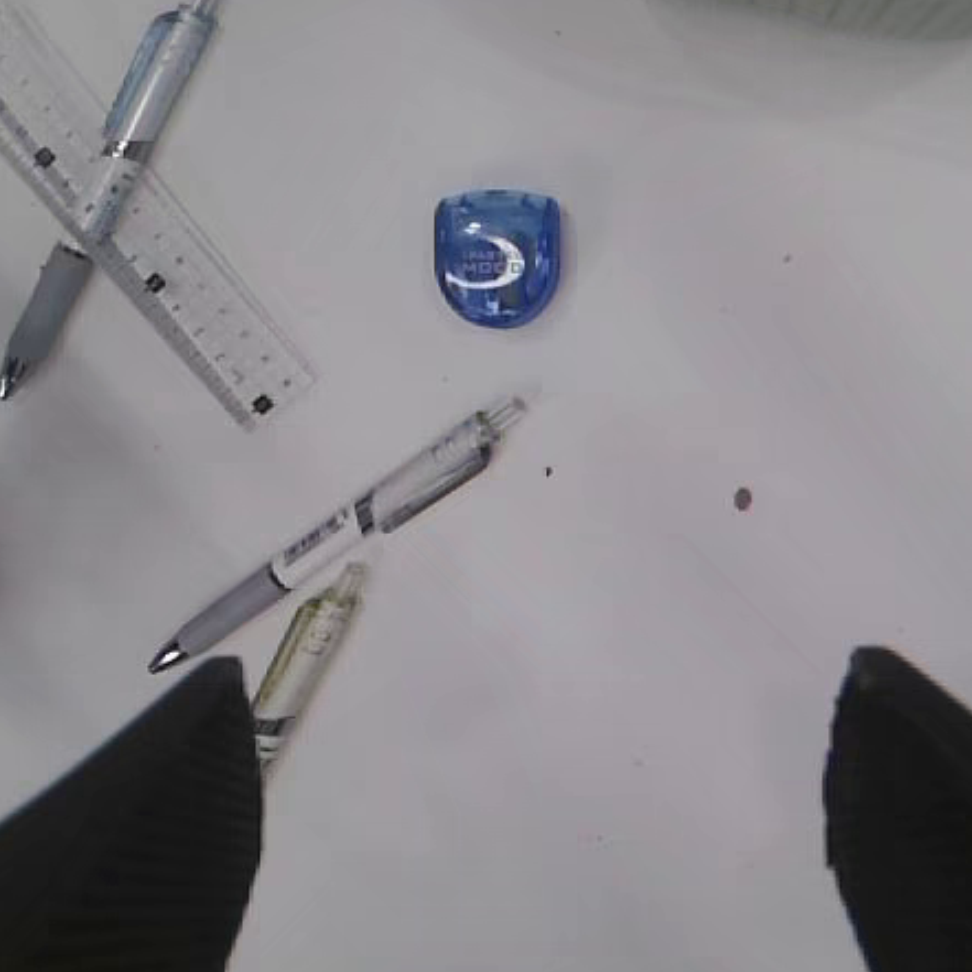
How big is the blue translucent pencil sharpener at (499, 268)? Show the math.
True size ~ 4.0 cm
Edge pixels: (499, 190), (499, 327)
Size in the image = 327 - 190 = 137 px
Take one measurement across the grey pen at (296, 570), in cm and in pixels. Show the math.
True size ~ 15.0 cm
Edge pixels: (154, 671), (523, 411)
Size in the image = sqrt((523 - 154)**2 + (671 - 411)**2) = 451 px
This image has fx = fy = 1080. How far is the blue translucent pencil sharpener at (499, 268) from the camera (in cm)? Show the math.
Distance from the camera = focal length * true size / size in the image = 1080 * 4.0 / 137 = 31.5 cm
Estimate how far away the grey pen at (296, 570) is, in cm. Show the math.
Distance from the camera = focal length * true size / size in the image = 1080 * 15.0 / 451 = 35.9 cm
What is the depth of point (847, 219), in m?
0.317
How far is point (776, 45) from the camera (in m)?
0.316
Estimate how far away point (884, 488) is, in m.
0.322
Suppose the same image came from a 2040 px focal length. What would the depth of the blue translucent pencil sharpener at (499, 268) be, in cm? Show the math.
Distance from the camera = focal length * true size / size in the image = 2040 * 4.0 / 137 = 59.6 cm
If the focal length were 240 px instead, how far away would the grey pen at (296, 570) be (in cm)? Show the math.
Distance from the camera = focal length * true size / size in the image = 240 * 15.0 / 451 = 8.0 cm
